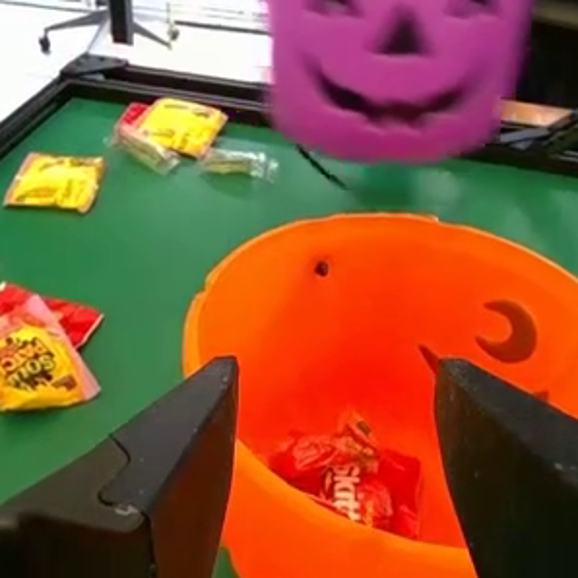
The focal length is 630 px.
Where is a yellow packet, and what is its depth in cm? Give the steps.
Pixel: (55, 181)
Endpoints: (16, 178), (99, 186)
Apparent size = sqrt((99 - 16)^2 + (186 - 178)^2) = 83 px
True size ≈ 7.4 cm
Depth = focal length * true size / apparent size = 630 * 7.4 / 83 = 56.2 cm
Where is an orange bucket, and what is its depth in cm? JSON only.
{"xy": [350, 288], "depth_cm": 31.6}
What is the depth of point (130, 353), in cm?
40.6
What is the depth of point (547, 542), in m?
0.069
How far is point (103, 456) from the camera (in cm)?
6.9
